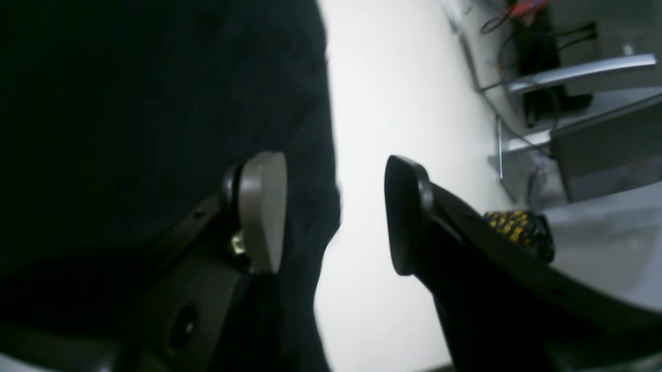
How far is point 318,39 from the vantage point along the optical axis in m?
0.29

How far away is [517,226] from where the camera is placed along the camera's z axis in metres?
0.60

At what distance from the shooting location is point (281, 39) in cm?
25.5

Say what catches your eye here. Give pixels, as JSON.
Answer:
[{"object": "T-shirt", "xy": [155, 103]}]

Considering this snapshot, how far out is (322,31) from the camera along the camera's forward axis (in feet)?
0.97

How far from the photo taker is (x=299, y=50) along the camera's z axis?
27.0 cm

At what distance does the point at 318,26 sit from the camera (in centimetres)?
29.3

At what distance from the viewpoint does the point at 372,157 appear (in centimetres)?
34.5
